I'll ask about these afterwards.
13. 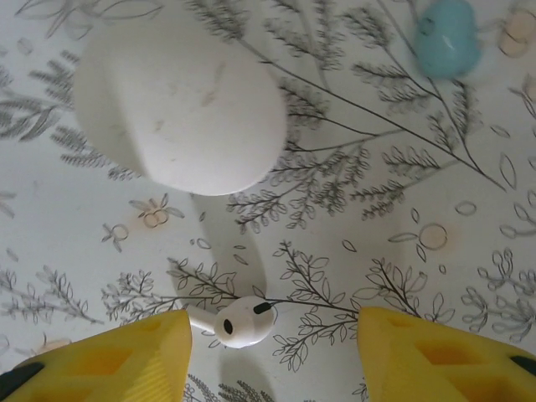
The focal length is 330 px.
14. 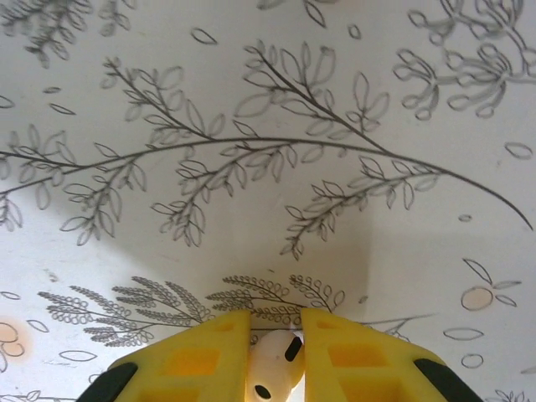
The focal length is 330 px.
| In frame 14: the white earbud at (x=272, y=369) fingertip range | 1.2 centimetres. |
